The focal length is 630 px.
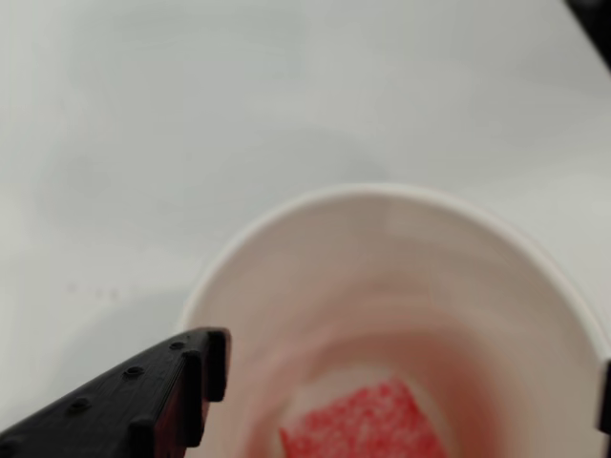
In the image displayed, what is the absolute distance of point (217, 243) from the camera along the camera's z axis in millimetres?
214

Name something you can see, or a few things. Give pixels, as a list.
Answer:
- cube (368, 427)
- pale worktop (240, 95)
- cup (401, 316)

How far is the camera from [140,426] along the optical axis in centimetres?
7.9

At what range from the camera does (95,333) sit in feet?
0.656

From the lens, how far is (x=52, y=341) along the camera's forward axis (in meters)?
0.198

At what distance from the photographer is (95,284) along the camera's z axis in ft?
0.682

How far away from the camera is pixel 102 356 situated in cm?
19.6

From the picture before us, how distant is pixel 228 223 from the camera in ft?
0.713

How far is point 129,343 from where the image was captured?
0.198m
